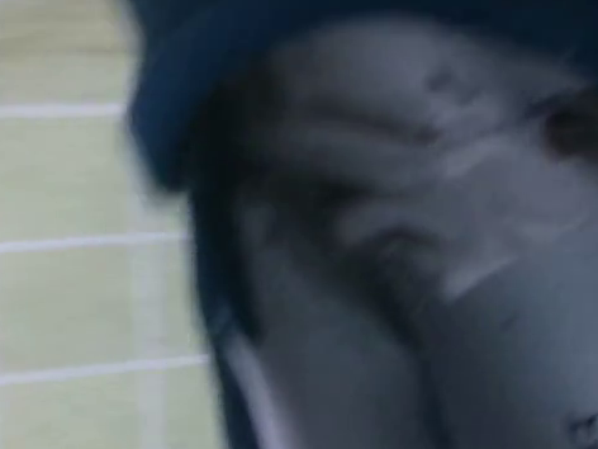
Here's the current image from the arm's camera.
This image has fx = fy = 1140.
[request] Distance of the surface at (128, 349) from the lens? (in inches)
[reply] 14.8in
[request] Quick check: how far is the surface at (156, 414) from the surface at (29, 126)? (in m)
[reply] 0.098m
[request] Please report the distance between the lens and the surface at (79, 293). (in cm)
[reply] 37.6cm
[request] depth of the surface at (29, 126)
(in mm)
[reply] 380mm
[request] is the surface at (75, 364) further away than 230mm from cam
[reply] Yes
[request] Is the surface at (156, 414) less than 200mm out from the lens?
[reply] No
